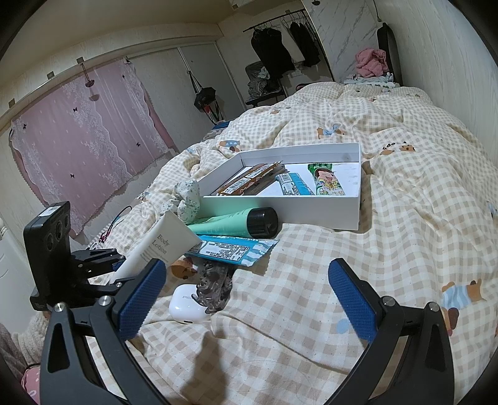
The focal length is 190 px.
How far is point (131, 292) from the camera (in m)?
0.069
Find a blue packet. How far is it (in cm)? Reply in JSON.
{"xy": [229, 249], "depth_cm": 17.6}
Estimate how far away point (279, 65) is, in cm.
194.7
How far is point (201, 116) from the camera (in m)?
2.121
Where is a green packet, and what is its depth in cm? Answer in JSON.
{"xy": [327, 184], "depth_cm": 23.5}
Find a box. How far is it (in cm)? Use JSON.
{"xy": [327, 211], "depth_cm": 17.3}
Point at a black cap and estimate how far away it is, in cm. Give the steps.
Location: (261, 220)
Endpoints: (246, 222), (278, 222)
Apparent size = 278 - 246 = 32 px
Real size ≈ 3.3 cm
Distance from the camera = focal length * real size / apparent size = 190 * 3.3 / 32 = 19.6 cm
